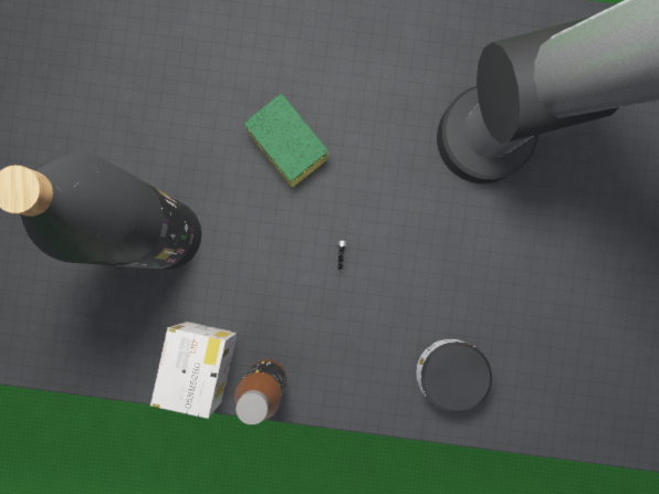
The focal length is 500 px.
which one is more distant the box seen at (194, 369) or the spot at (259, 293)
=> the spot at (259, 293)
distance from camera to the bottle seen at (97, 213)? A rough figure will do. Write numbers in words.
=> thirty-six centimetres
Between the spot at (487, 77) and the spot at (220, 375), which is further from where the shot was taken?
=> the spot at (220, 375)
